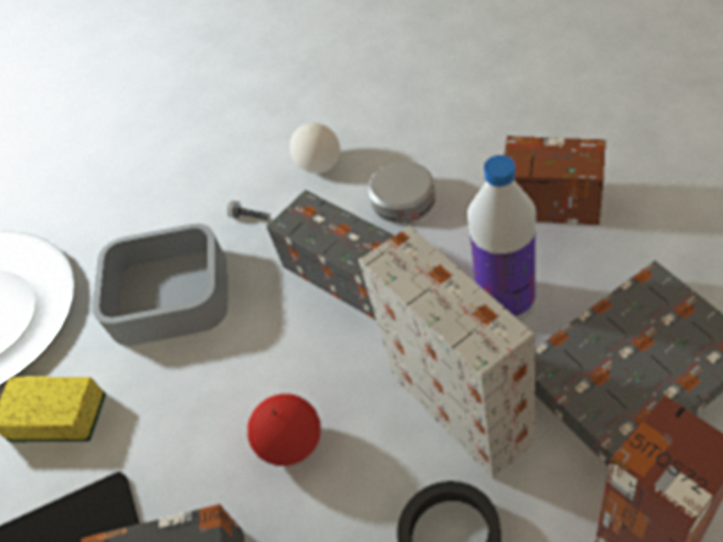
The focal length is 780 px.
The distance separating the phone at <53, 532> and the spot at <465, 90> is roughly seven hundred seventy-eight millimetres.
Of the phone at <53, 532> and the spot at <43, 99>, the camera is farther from the spot at <43, 99>.
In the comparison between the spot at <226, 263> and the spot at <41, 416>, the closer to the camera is the spot at <41, 416>.
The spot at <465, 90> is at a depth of one thousand one hundred sixty millimetres.
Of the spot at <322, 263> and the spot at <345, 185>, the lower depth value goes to the spot at <322, 263>.
